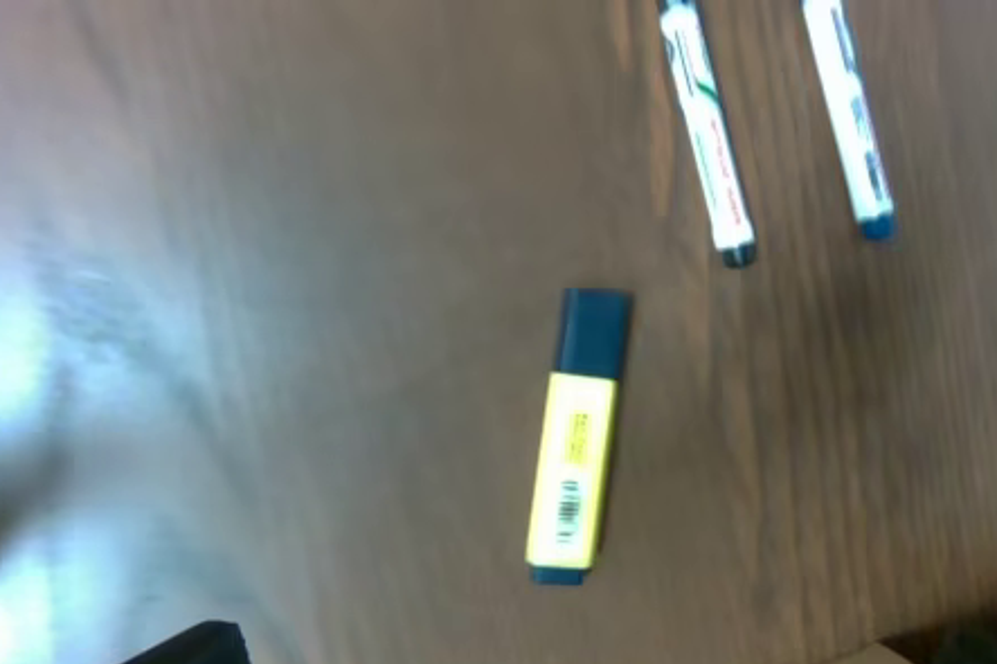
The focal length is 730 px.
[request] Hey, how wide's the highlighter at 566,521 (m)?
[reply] 0.025 m
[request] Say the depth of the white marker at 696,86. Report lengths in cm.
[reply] 28.4 cm
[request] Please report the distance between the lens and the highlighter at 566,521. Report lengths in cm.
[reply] 28.5 cm
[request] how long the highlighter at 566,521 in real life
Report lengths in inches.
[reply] 4.5 in
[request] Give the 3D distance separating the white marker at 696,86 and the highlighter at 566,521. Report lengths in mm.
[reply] 177 mm
